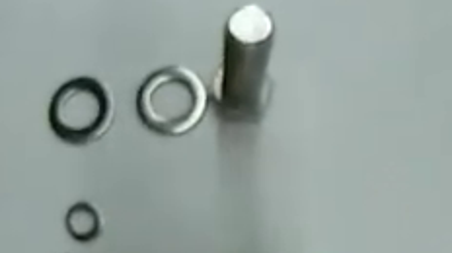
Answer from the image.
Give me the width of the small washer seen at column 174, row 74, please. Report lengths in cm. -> About 3.6 centimetres
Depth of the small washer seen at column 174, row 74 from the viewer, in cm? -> About 21.0 centimetres
